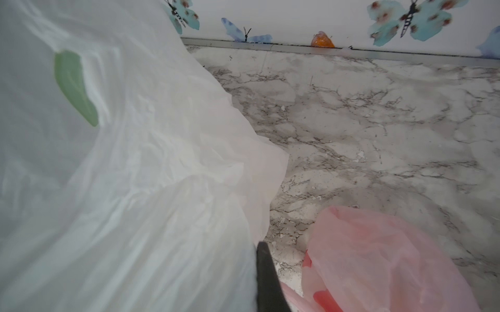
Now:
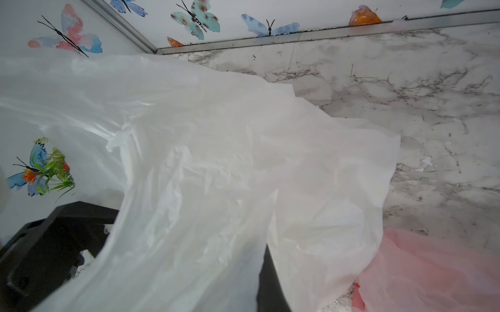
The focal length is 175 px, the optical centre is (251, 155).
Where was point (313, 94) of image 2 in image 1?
[280, 96]
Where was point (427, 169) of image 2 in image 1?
[360, 160]
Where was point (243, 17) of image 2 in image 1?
[223, 20]
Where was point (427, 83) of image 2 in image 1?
[363, 97]
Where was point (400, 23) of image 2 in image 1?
[347, 50]
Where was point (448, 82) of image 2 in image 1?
[376, 98]
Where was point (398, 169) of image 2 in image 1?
[341, 160]
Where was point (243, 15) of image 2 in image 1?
[223, 19]
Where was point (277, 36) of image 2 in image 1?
[252, 43]
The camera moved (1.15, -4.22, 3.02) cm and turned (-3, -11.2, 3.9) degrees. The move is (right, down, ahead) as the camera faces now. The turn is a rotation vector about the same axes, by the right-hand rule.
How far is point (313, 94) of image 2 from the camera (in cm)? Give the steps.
In image 1: (280, 96)
Lens distortion: small
With the camera's turn undone = (280, 96) rotated by (3, 11.2, -3.9) degrees = (313, 79)
Disparity in y = 79 - 94 = -15 px
Pixels from centre = 79 - 155 = -76 px
Depth = (focal length · move down - pixels from centre · move ahead) / disparity = (175 · (-4.22) - (-76) · 3.02) / (-15) = (-738.5 - (-229.52)) / (-15) = -508.98 / (-15) = 33.9 cm
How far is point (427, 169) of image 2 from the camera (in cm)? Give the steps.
In image 1: (360, 160)
Lens distortion: small
With the camera's turn undone = (360, 160) rotated by (3, 11.2, -3.9) degrees = (415, 141)
Disparity in y = 141 - 169 = -28 px
Pixels from centre = 141 - 155 = -14 px
Depth = (focal length · move down - pixels from centre · move ahead) / disparity = (175 · (-4.22) - (-14) · 3.02) / (-28) = (-738.5 - (-42.28)) / (-28) = -696.22 / (-28) = 24.9 cm
